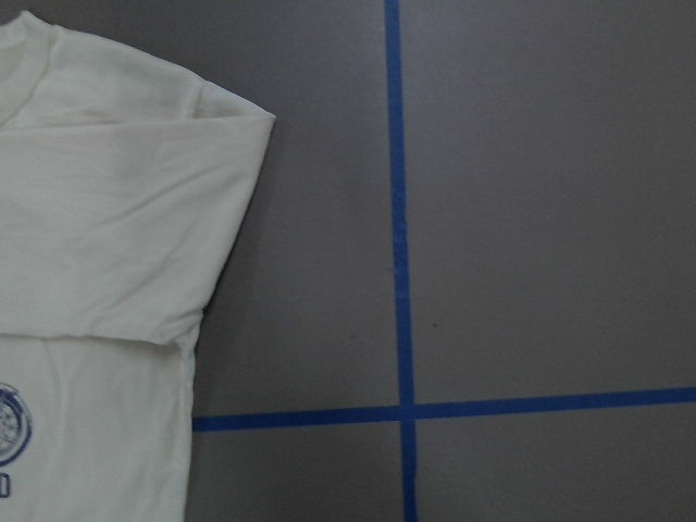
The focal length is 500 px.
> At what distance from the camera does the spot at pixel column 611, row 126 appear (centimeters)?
About 34.4 centimeters.
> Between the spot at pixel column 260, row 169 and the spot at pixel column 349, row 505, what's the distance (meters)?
About 0.229 meters.
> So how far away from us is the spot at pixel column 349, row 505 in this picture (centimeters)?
About 32.9 centimeters.
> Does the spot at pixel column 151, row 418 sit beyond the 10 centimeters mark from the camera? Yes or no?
Yes.
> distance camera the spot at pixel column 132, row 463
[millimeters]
About 322 millimeters.
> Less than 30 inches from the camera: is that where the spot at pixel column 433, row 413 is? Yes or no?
Yes.
